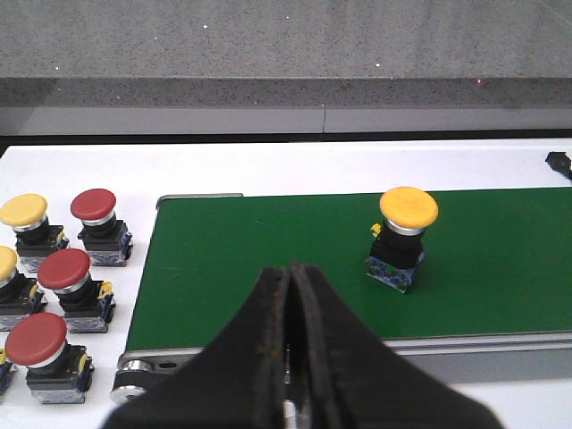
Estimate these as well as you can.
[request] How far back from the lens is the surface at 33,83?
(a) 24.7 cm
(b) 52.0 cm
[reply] (b)
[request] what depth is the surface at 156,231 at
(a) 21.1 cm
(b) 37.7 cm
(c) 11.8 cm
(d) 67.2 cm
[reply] (b)
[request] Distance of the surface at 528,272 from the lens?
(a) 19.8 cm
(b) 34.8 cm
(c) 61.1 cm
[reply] (b)
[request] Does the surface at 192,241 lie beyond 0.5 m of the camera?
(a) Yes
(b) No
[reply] (b)
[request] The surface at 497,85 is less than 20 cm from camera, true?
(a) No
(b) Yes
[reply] (a)
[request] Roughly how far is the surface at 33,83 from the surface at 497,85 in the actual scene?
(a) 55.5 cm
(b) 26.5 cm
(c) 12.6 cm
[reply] (a)
